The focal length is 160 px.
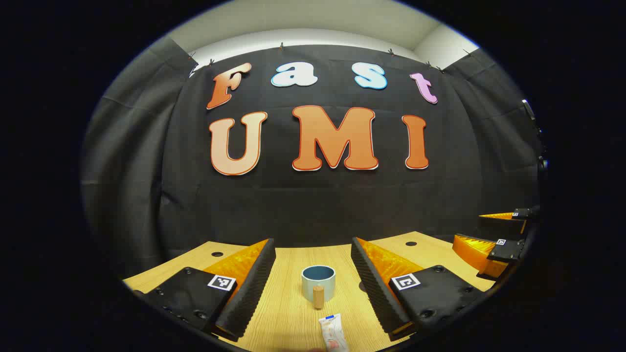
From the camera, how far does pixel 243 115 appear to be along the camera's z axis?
0.660 meters

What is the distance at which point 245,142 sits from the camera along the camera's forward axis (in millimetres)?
660

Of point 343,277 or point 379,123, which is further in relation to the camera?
point 379,123

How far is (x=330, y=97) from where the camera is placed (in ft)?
2.212

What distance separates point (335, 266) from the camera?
499mm

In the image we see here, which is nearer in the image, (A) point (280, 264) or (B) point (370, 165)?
(A) point (280, 264)

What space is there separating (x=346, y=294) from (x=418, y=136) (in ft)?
2.822

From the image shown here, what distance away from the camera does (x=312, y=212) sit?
0.685m

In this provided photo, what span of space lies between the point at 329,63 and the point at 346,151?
25.33 inches

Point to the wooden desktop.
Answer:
[288, 313]

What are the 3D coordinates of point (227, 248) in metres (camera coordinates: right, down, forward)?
(-0.415, 0.386, 0.615)

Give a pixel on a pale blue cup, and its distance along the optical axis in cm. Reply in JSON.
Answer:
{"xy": [318, 282], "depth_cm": 29.0}

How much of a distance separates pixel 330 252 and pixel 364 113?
75.6cm

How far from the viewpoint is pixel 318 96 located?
2.207 ft

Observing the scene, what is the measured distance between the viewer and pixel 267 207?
0.676 metres

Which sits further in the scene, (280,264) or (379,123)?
(379,123)

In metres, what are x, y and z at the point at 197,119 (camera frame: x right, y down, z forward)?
(-0.653, -0.390, 0.652)

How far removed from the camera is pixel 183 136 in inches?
24.10

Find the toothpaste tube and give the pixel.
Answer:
(333,332)

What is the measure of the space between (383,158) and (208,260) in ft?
3.086
